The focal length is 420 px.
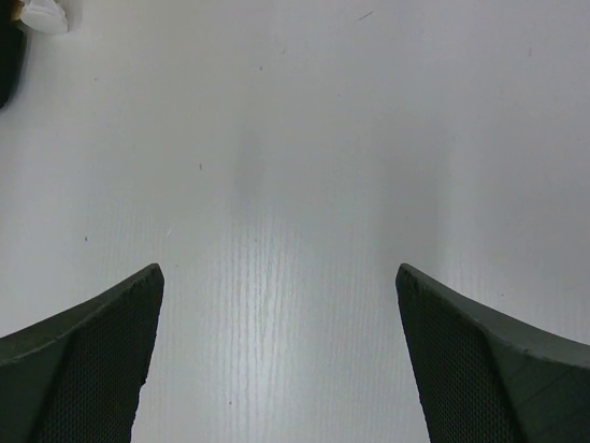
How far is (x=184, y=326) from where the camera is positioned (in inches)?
12.58

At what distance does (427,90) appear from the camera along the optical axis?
0.930 ft

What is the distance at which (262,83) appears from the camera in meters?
0.314

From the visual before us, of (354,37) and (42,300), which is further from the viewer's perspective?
(42,300)

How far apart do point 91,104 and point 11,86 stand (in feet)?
0.296

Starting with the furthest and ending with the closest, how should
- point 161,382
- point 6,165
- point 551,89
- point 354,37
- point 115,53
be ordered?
point 6,165, point 115,53, point 161,382, point 354,37, point 551,89

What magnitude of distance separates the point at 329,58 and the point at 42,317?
0.319 meters

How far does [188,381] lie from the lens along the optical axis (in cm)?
31.6

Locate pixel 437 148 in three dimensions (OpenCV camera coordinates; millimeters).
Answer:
(94, -48, 280)

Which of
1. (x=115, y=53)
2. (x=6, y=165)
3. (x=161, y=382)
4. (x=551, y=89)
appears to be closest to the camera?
(x=551, y=89)

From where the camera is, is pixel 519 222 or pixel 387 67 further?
pixel 387 67

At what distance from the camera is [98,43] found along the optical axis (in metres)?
0.356

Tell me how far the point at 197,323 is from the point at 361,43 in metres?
0.237

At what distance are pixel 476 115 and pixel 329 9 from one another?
13.0 centimetres

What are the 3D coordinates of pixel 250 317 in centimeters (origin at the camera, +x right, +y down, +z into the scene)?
(-3.2, 7.0, 30.6)

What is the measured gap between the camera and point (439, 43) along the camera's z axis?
283 mm

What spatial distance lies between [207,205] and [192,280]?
0.189ft

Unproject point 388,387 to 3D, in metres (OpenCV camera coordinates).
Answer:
(0.061, 0.109, 0.279)

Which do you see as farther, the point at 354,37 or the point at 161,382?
the point at 161,382

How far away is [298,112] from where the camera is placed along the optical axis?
306 mm

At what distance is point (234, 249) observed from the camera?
0.312 meters

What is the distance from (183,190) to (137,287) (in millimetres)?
213

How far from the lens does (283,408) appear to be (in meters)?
0.296
